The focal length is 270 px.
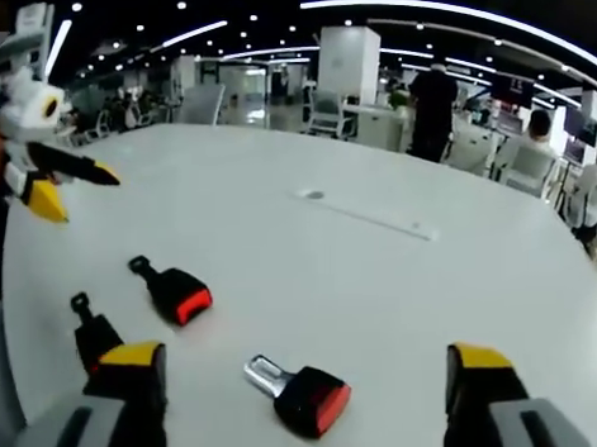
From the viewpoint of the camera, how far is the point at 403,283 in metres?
0.331

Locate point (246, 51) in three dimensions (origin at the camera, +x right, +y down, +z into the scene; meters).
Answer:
(-1.279, -4.347, 5.652)

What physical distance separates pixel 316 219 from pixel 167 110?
6156 mm

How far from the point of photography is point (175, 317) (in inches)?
9.51

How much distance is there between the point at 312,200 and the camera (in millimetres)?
544

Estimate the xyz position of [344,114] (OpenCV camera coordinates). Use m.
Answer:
(0.578, -1.378, 3.162)

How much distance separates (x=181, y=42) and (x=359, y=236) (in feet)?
24.514

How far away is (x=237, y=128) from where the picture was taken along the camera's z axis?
135.1cm

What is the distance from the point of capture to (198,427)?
15.8cm

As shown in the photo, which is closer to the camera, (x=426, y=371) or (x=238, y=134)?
(x=426, y=371)

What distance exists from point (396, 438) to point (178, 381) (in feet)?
0.639

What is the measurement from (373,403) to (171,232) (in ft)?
1.261

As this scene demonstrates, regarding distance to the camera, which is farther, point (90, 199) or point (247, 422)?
point (90, 199)

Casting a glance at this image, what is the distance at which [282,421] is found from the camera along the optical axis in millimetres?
172

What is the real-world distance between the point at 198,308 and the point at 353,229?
285 mm

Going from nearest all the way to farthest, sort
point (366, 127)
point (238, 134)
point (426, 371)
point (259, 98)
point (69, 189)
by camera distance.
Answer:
point (426, 371), point (69, 189), point (238, 134), point (366, 127), point (259, 98)

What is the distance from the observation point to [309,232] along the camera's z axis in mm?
433

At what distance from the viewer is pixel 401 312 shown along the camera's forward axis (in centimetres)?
28.4

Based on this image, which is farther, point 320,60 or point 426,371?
point 320,60

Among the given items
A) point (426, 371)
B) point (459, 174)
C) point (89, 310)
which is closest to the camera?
point (426, 371)

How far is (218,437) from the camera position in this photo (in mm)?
153

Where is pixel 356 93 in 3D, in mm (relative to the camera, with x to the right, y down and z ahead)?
(1124, -2516, 4650)

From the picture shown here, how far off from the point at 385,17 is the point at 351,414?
5787mm
